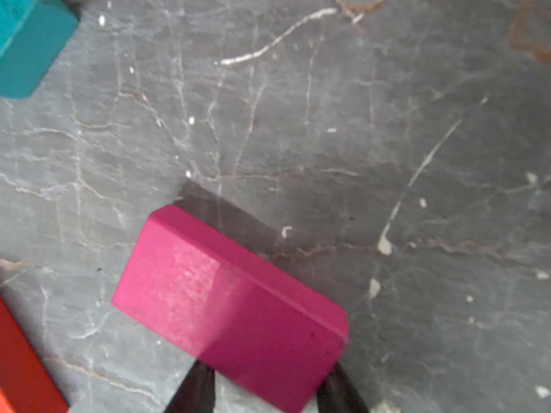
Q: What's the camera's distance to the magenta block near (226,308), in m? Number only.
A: 0.082
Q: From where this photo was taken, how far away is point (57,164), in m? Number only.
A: 0.096
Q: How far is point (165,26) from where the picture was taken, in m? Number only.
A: 0.084
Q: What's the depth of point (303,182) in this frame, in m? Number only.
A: 0.088
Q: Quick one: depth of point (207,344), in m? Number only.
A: 0.084
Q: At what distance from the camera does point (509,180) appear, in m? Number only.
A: 0.082
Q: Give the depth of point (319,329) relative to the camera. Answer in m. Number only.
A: 0.079
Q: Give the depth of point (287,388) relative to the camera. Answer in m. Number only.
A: 0.083
